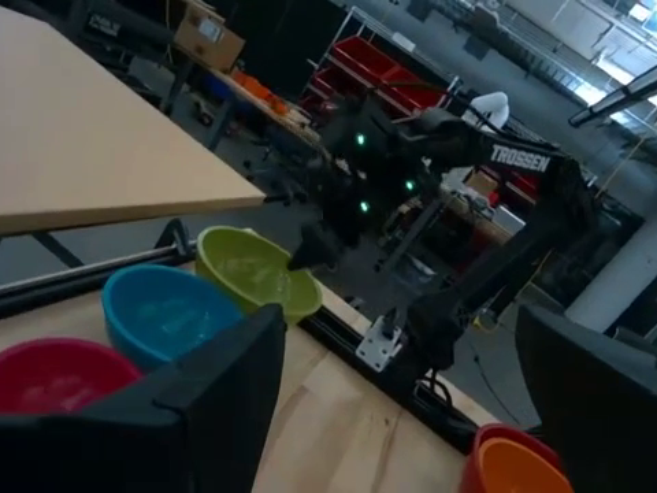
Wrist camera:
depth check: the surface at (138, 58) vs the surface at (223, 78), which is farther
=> surface at (138, 58)
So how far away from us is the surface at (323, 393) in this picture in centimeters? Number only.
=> 59.7
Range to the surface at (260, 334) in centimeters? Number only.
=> 8.8
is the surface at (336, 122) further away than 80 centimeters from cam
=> nope
